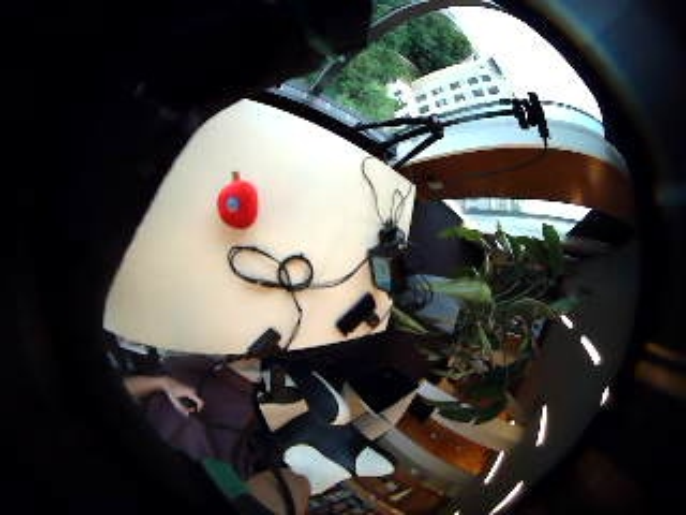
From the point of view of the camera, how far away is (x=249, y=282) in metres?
0.298

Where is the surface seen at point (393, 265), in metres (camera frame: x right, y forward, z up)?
(0.120, 0.422, -0.045)

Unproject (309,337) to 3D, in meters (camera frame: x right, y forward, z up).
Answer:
(-0.109, 0.419, -0.256)

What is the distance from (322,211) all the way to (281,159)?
152mm

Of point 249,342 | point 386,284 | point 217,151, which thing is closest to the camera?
point 217,151

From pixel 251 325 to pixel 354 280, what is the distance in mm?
297

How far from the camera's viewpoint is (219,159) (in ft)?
0.798

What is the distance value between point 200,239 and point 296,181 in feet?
0.789

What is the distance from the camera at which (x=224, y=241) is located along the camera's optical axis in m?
0.276

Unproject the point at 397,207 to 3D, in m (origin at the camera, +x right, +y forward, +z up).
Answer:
(0.166, 0.522, 0.138)

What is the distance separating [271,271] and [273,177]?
0.208 meters

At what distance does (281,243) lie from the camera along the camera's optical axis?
1.129 ft

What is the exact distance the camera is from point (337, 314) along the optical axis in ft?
1.489

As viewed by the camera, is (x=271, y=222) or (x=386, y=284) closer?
(x=271, y=222)

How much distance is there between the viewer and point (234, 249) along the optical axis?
11.79 inches

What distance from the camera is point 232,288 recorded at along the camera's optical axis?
29.6 centimetres

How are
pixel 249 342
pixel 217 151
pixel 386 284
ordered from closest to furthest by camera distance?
pixel 217 151 → pixel 249 342 → pixel 386 284

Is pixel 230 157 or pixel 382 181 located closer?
pixel 230 157

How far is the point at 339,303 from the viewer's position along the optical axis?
0.450 meters

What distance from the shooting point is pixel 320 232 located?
38.9 cm

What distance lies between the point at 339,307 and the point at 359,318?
8.2 centimetres

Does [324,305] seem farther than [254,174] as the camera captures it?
Yes

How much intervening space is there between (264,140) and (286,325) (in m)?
0.436
